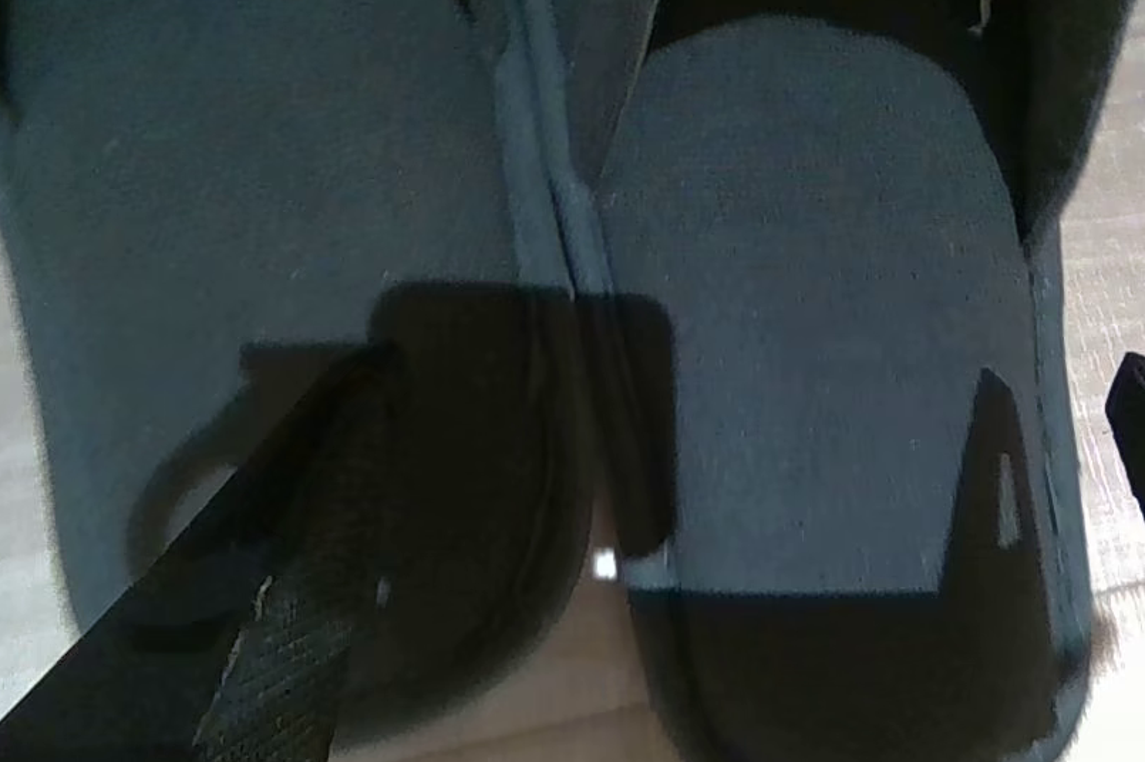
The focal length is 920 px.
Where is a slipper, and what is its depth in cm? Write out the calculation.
Location: (215, 54)
Opposite edges: (27, 345), (509, 204)
Size in the image = √((509 − 27)² + (345 − 204)²) = 502 px
Actual size ≈ 7.4 cm
Distance = focal length × actual size / size in the image = 920 × 7.4 / 502 = 13.6 cm
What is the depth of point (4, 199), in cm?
13.8
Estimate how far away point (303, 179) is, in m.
0.14
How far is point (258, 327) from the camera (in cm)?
13.5
